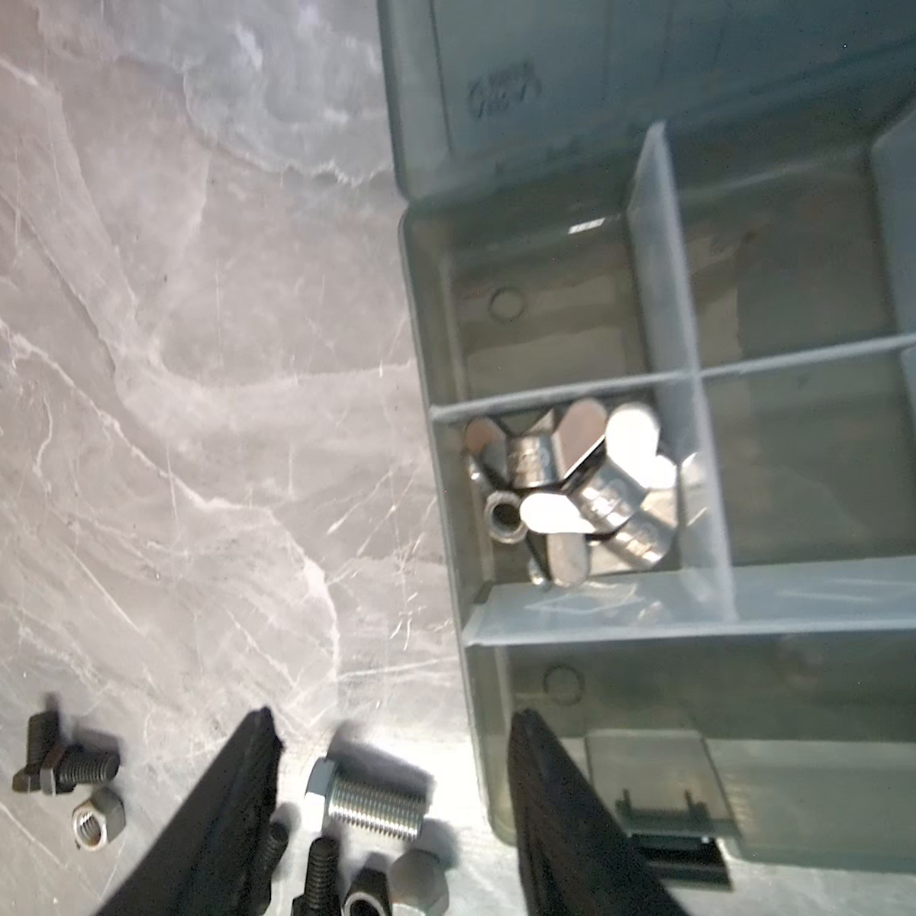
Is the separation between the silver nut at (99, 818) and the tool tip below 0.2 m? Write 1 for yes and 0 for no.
0

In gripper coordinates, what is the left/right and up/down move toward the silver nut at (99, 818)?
left by 0.149 m, down by 0.194 m

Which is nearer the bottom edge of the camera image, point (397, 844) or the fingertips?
point (397, 844)

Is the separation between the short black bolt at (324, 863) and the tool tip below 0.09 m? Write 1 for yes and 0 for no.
0

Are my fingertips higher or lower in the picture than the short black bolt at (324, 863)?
higher

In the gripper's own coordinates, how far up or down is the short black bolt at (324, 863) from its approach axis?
down by 0.167 m

